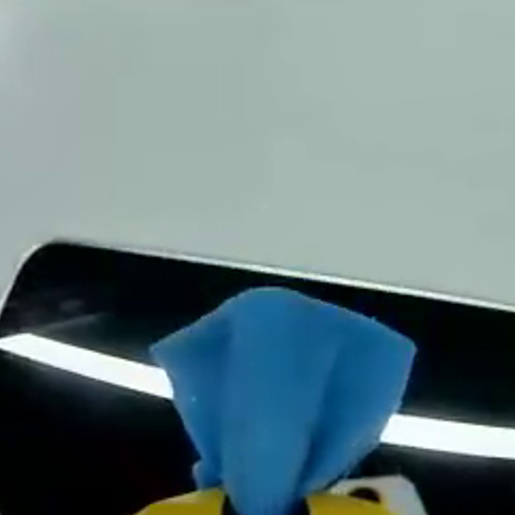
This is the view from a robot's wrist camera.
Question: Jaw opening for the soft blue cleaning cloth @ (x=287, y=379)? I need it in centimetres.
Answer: about 5.6 cm

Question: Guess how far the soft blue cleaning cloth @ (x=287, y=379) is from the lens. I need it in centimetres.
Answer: about 10.8 cm

